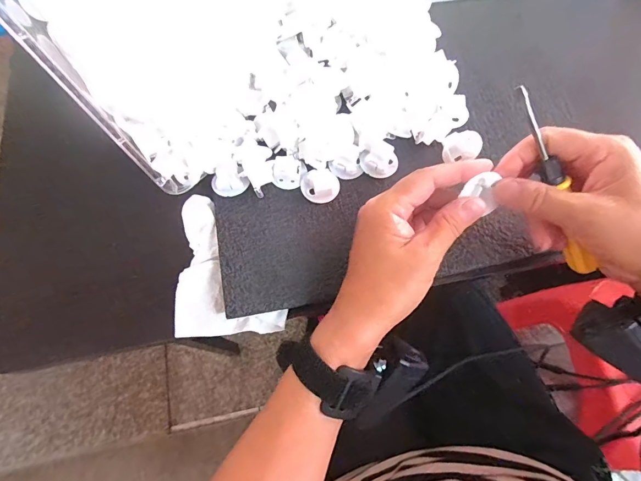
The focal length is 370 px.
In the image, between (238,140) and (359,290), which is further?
(238,140)

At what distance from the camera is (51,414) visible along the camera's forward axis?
99.3 centimetres

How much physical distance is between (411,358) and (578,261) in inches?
5.35

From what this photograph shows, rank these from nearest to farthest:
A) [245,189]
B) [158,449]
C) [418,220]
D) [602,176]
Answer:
[602,176] < [418,220] < [245,189] < [158,449]

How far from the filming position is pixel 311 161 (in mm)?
324

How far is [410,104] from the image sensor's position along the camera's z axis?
331mm

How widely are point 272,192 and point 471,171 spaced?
0.160 metres

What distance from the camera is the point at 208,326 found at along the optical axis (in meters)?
0.292

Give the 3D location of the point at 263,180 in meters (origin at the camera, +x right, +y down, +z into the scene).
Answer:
(-0.049, -0.051, 0.317)

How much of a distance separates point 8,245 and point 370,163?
1.158 ft

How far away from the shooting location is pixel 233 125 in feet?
1.075

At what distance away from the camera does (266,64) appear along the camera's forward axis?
351 millimetres

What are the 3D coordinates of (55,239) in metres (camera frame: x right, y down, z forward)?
(-0.289, -0.001, 0.406)

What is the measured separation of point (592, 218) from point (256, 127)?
0.258 m

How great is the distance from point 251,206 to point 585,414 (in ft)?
2.031

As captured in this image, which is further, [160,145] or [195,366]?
[195,366]

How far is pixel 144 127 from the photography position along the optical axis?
309 mm

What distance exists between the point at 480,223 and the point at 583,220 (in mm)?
91

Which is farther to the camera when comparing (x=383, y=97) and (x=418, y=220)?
(x=383, y=97)

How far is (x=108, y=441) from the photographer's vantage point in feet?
3.180

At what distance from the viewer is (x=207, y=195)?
1.045 ft

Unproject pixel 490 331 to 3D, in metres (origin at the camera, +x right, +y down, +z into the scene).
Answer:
(0.194, 0.104, 0.425)

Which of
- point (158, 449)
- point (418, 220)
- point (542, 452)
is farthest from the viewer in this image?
point (158, 449)
